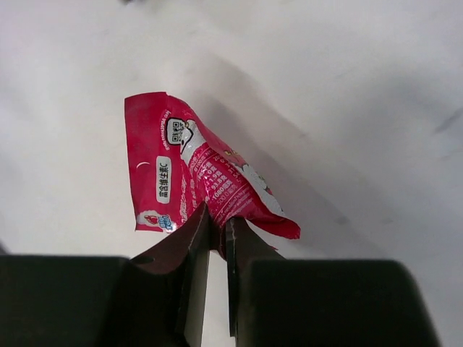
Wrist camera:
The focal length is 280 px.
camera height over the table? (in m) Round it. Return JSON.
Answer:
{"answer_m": 0.15}
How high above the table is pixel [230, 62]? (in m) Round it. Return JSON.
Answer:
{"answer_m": 0.00}
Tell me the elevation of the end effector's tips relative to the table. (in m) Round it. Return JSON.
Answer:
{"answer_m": 0.03}
